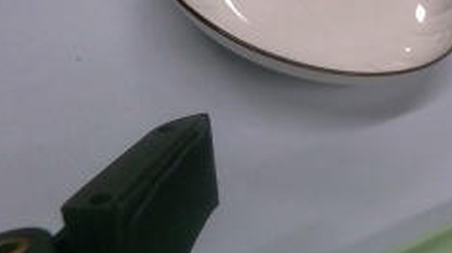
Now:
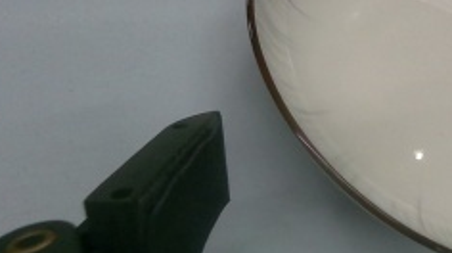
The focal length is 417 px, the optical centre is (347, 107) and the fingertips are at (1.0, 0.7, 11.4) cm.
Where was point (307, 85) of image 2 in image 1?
out of view
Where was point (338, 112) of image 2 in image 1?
[225, 7]
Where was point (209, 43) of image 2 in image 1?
out of view
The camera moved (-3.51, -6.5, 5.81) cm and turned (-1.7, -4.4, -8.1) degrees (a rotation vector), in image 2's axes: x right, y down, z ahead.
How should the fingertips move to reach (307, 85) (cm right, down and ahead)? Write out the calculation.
In image 1: out of view, so can't triangulate
Depth ≈ 15.5 cm
Right of the camera = (x − centre x) × depth / focal length = (307 − 347) × 15.5 / 417 = -1.5 cm
Down from the camera = (y − centre y) × depth / focal length = (85 − 107) × 15.5 / 417 = -0.8 cm
Offset = (right, down, depth) − fingertips = (-1.5, -0.8, 15.5) − (1.0, 0.7, 11.4) = (-2.5, -1.5, 4.1) cm
Would closing now pinch that exact spot? no
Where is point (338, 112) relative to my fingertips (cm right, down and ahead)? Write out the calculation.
In image 1: (225, 7)
Lens distortion: small
With the camera's turn undone = (225, 7) rotated by (1.7, 4.4, 8.1) degrees = (274, -18)
Parallax in y = -18 − 112 = -130 px
Pixels from centre = -18 − 107 = -125 px
Depth = (focal length × move down − pixels from centre × move ahead) / parallax = (417 × (-6.5) − (-125) × 5.81) / (-130) = (-2710.5 − (-726.25)) / (-130) = -1984.25 / (-130) = 15.3 cm
Right of the camera = (x − centre x) × depth / focal length = (338 − 347) × 15.3 / 417 = -0.3 cm
Down from the camera = (y − centre y) × depth / focal length = (112 − 107) × 15.3 / 417 = 0.2 cm
Offset = (right, down, depth) − fingertips = (-0.3, 0.2, 15.3) − (1.0, 0.7, 11.4) = (-1.3, -0.5, 3.9) cm
Would closing now pinch that exact spot? no
